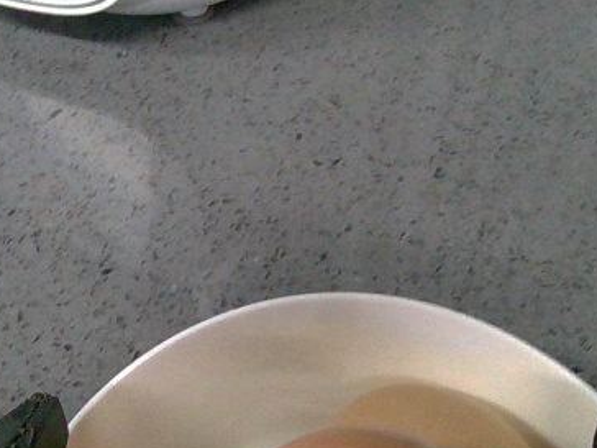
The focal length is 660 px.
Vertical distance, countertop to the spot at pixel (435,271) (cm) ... 0.0
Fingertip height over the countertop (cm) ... 6.6
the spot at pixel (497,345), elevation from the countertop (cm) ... 4.9
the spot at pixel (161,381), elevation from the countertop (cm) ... 4.5
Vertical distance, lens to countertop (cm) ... 16.0
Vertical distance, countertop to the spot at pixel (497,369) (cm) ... 4.5
